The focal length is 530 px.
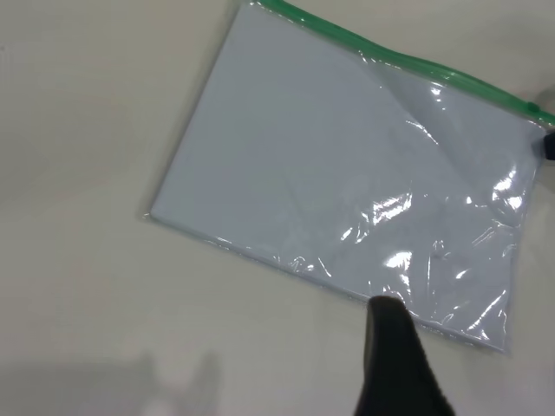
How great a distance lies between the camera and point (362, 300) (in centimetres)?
42.4

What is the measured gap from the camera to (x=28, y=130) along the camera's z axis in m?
0.390

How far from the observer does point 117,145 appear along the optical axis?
1.330 ft

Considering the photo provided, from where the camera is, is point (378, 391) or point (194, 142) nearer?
point (378, 391)

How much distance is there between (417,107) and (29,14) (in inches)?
12.77

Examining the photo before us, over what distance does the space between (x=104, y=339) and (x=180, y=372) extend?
0.057 metres

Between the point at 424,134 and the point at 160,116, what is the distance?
0.223 metres

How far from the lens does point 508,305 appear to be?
446 millimetres

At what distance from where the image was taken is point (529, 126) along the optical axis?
1.603 feet

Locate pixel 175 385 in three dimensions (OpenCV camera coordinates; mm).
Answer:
(-74, 118, 368)

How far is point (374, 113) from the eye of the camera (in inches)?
18.05

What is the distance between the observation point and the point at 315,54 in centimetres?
46.1

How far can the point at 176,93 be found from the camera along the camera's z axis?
43.1 centimetres

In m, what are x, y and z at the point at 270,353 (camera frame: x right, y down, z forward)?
(-0.009, 0.103, 0.393)

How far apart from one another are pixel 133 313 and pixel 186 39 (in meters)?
0.229

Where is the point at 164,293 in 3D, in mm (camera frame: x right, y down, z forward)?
(-86, 57, 384)

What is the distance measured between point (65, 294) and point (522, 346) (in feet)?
1.176

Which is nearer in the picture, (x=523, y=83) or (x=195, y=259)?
(x=195, y=259)

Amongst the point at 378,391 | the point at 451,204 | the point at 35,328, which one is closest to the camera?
the point at 378,391

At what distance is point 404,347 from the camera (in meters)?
0.101

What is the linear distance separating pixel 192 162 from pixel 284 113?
9.0cm

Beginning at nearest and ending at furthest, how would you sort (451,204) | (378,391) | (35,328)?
(378,391) < (35,328) < (451,204)

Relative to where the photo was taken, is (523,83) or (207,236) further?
(523,83)
